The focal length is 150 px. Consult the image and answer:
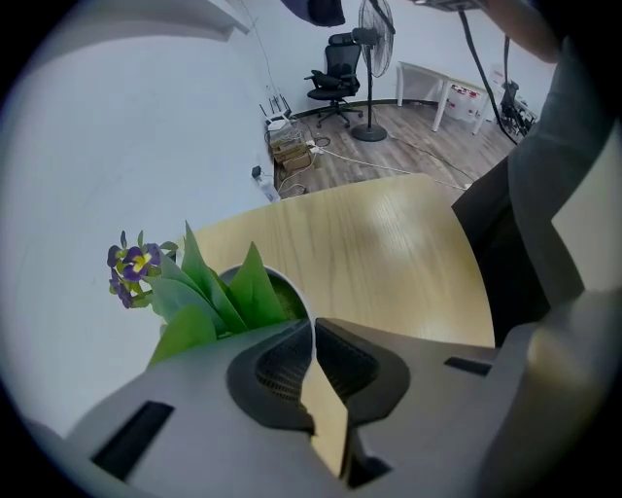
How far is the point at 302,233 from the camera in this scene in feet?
0.75

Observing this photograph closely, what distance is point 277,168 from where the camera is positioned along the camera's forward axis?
1448 millimetres

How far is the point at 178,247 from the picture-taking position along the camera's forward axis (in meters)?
0.29

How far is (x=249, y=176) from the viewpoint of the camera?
0.79 metres

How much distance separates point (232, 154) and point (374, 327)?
905 mm

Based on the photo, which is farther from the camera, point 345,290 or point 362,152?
point 362,152

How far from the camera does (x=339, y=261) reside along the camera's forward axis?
203 millimetres

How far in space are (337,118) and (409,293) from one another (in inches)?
95.49

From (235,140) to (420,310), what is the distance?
1039 millimetres

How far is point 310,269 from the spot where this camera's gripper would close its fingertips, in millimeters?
99

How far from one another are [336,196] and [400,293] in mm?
181

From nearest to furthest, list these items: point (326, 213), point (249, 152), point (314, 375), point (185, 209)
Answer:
point (314, 375), point (326, 213), point (185, 209), point (249, 152)

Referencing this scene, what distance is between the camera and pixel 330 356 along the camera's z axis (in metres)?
0.08

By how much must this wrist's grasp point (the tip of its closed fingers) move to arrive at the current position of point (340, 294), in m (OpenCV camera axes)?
(0.030, 0.008, 0.077)

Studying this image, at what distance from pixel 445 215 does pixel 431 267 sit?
0.340 ft

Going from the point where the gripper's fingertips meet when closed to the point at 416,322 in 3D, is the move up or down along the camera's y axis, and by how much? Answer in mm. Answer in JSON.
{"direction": "down", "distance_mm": 43}

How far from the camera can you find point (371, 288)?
0.18 metres

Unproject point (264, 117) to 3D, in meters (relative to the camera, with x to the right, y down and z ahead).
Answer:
(-0.514, -1.438, 1.245)

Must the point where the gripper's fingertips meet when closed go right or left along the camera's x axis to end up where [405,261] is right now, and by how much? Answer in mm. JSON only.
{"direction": "right", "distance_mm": 124}

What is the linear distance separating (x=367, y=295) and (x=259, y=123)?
1666 millimetres

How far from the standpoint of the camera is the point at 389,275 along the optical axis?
7.21 inches

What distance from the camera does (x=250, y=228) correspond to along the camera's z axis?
0.839ft

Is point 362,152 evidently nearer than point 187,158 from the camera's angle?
No

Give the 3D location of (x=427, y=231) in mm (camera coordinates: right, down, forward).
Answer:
(179, -27, 193)

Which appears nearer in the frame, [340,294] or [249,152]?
[340,294]

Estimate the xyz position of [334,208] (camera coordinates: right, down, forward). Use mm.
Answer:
(38, -66, 235)

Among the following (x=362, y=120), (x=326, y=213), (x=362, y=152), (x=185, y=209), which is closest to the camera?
(x=326, y=213)
